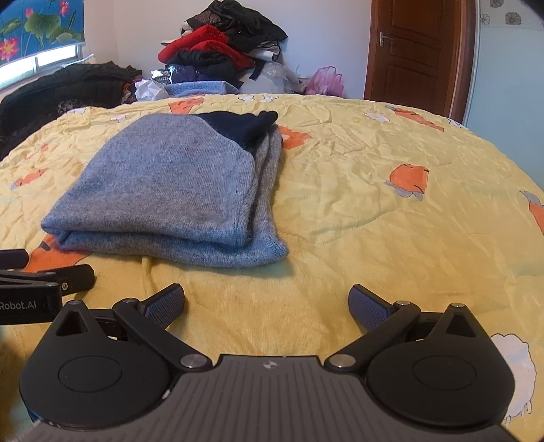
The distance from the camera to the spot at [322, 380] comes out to 5.0 cm.
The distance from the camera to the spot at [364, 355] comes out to 5.9 cm.
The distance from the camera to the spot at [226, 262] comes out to 15.6 cm.
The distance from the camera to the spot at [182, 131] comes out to 24.8 cm.
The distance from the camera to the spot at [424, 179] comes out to 25.4 cm.
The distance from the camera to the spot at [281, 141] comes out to 28.6 cm.
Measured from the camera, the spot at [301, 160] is 28.8 cm away.
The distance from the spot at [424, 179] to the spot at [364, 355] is 26.6 cm.
